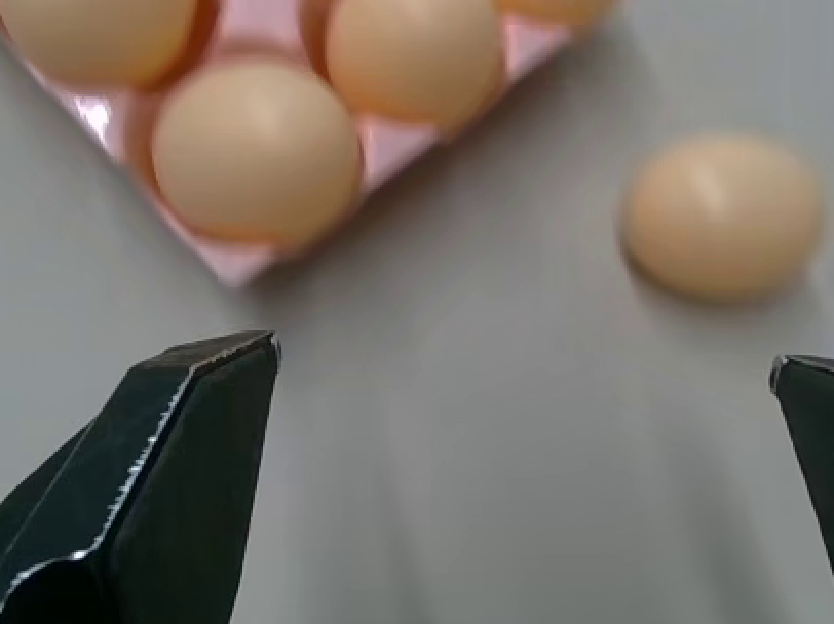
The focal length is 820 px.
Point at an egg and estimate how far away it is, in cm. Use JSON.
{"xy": [726, 216], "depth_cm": 18.1}
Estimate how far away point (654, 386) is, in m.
0.192
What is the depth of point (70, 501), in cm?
6.0
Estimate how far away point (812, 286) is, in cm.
20.8
